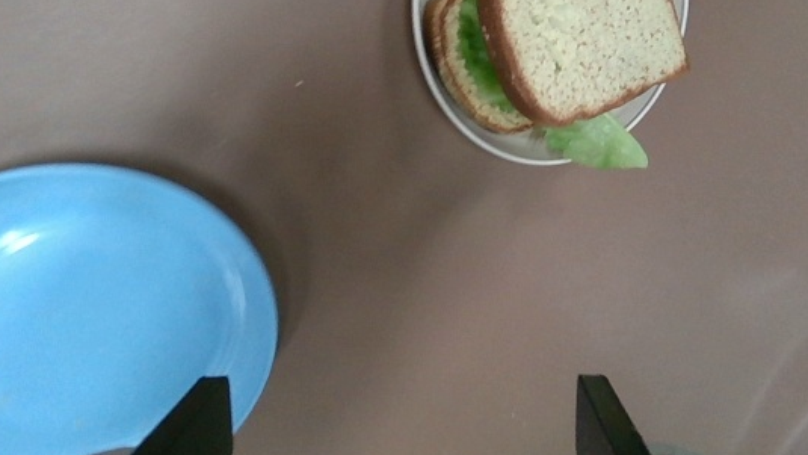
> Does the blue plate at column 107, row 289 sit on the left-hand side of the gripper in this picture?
yes
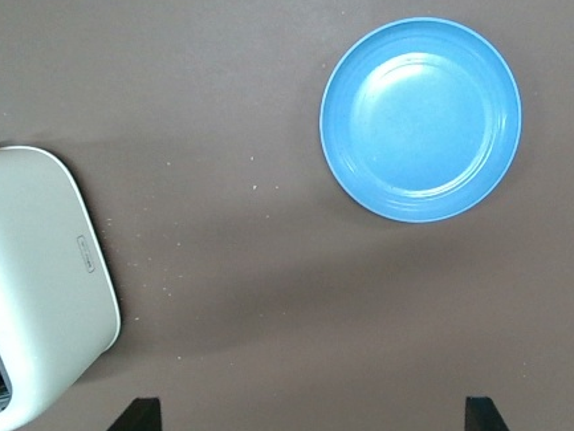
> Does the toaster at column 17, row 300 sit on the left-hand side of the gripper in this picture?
yes
